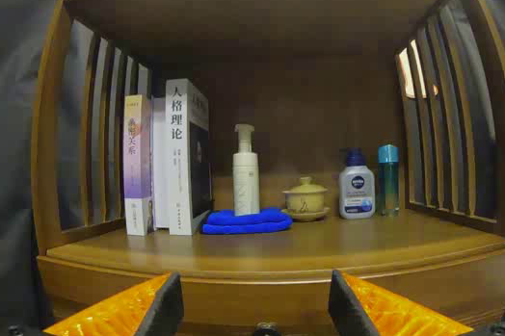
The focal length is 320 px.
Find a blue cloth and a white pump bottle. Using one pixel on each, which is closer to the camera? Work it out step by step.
Blue cloth: at (265, 222), depth ~ 45.0 cm
White pump bottle: at (243, 160), depth ~ 52.3 cm
Comparison: 45.0 < 52.3
Closer: blue cloth
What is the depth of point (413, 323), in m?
0.088
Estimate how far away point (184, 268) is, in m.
0.288
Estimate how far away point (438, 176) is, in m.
0.453
